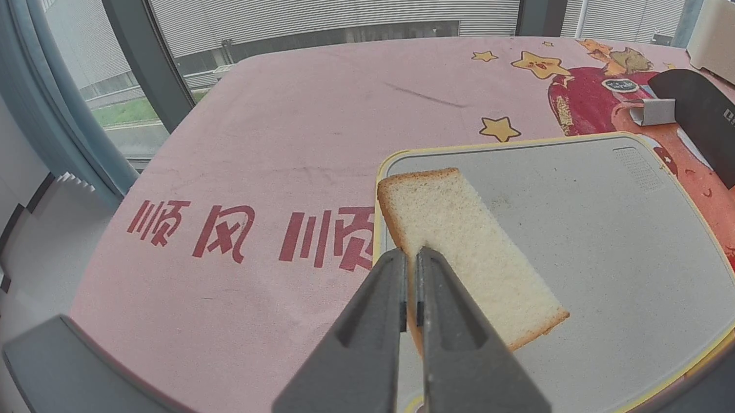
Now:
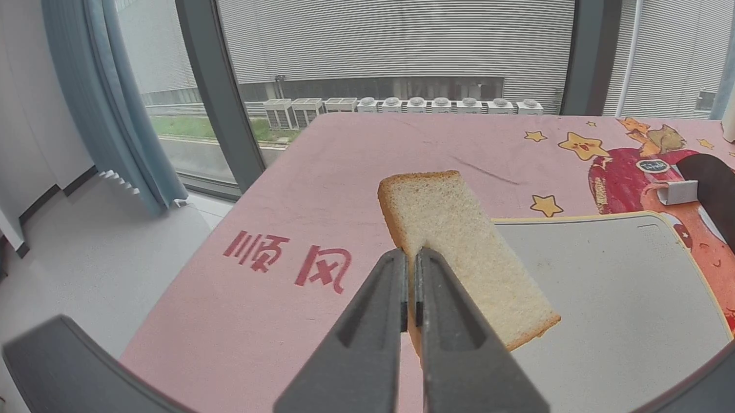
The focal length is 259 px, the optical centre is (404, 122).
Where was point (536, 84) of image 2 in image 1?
[491, 25]
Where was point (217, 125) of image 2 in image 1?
[156, 103]
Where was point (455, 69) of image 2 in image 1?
[408, 15]
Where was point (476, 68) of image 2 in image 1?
[430, 13]
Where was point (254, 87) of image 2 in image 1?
[200, 56]
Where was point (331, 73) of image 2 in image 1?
[274, 31]
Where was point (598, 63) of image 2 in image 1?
[557, 5]
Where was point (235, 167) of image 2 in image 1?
hidden
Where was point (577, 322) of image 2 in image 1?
[551, 273]
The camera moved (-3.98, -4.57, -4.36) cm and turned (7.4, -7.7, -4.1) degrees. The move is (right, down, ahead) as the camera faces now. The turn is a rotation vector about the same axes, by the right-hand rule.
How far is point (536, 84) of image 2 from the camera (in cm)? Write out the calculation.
Same point in image 1: (491, 25)
Lens distortion: too large to triangulate
Depth by eye ~ 81.1 cm
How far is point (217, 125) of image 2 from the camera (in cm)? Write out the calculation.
Same point in image 1: (156, 103)
Lens distortion: too large to triangulate
Depth by eye ~ 96.9 cm
